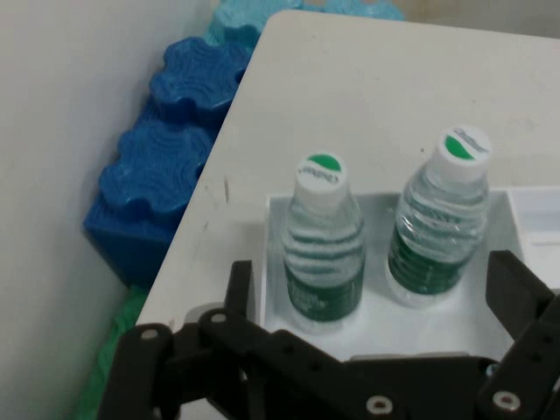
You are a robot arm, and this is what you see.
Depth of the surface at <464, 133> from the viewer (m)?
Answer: 0.33 m
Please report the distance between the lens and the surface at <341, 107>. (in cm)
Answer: 61 cm
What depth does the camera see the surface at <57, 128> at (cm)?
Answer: 57 cm
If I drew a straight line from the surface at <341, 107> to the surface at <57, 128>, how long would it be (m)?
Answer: 0.31 m
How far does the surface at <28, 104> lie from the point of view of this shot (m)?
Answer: 0.52 m
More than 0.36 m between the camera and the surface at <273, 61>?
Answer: Yep
